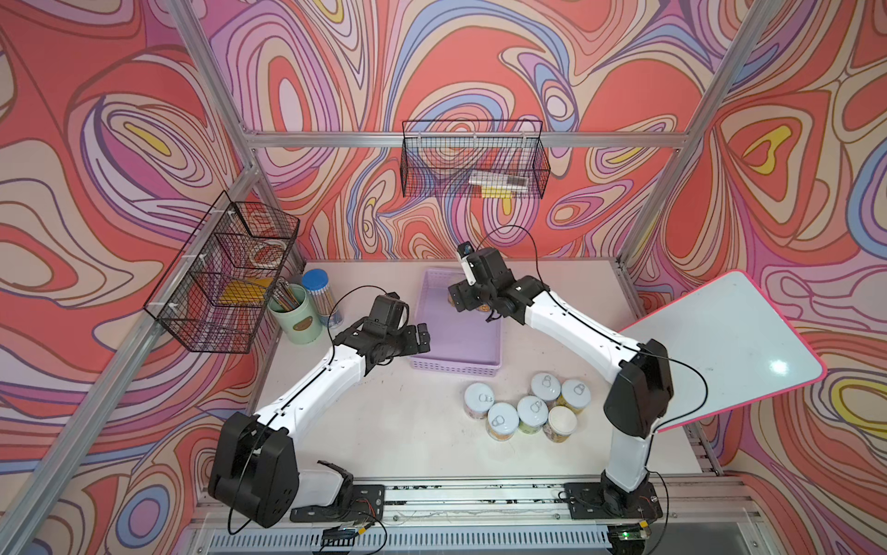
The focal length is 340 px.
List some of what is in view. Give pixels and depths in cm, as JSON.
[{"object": "beige lid can", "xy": [561, 421], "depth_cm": 79.8}, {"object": "silver pull tab can", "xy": [546, 386], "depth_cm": 87.2}, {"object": "green pencil cup", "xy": [289, 305], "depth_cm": 93.8}]
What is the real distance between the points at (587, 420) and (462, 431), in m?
0.325
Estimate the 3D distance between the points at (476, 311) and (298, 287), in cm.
53.2
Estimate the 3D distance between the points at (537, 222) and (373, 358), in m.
0.786
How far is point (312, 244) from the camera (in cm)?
120.8
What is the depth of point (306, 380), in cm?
50.3
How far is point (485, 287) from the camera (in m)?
0.701
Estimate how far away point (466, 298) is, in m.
0.774
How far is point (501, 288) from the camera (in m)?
0.652
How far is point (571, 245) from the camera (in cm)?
123.2
